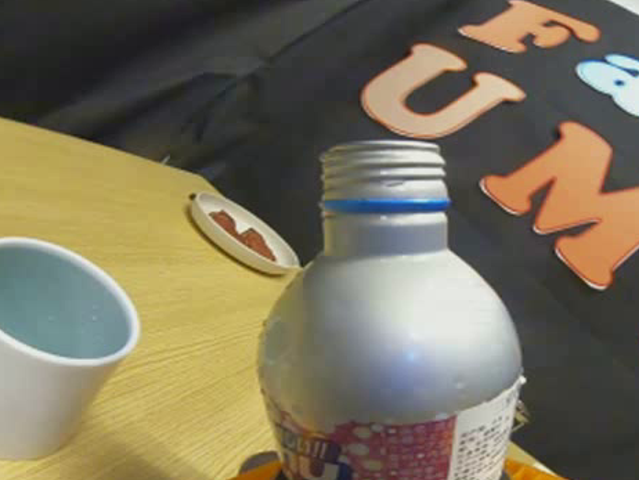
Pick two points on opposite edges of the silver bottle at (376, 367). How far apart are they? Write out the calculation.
Physical size ≈ 6.1 cm
Endpoints: (265, 397), (515, 331)
Apparent size = √((515 - 265)² + (397 - 331)²) = 259 px
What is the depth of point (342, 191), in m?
0.09
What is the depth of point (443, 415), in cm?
9.0
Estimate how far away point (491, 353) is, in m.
0.10
